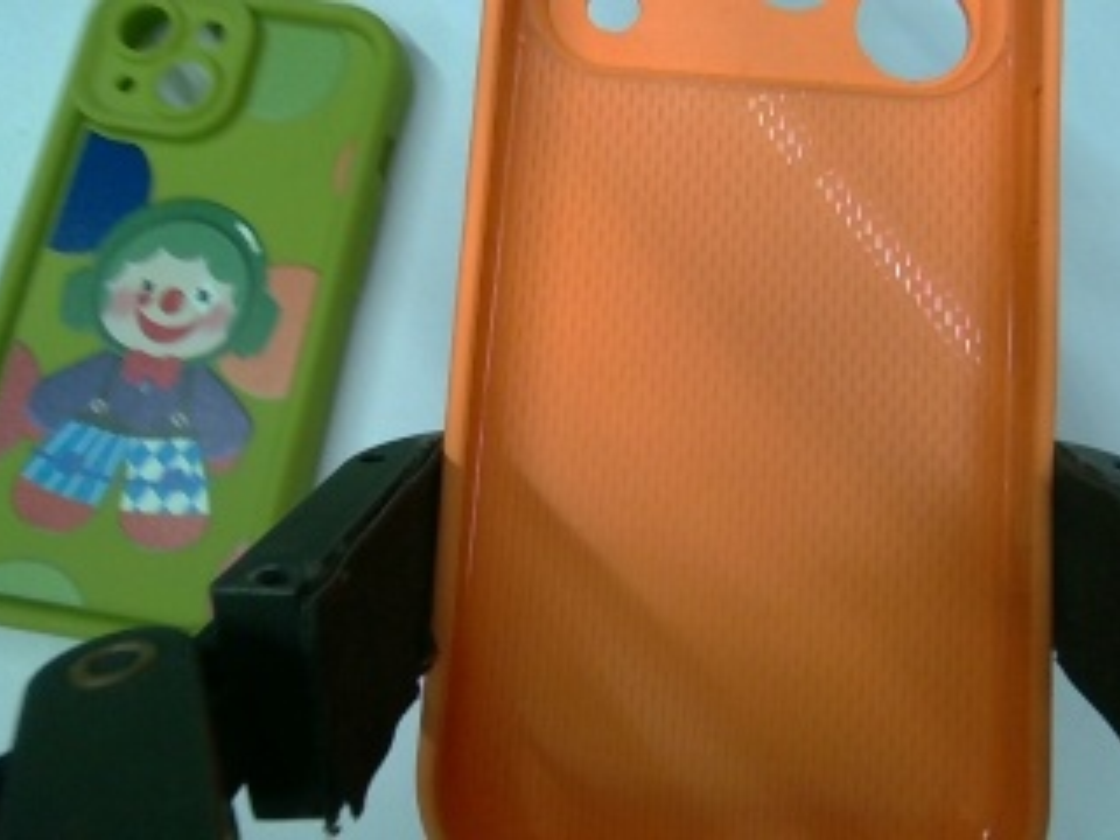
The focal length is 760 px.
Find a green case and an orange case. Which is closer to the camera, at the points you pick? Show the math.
Green case: at (127, 453), depth ≈ 15.9 cm
Orange case: at (740, 621), depth ≈ 8.6 cm
Comparison: 8.6 < 15.9
Closer to the camera: orange case
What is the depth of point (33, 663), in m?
0.16
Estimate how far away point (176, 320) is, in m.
0.16
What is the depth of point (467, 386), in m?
0.09
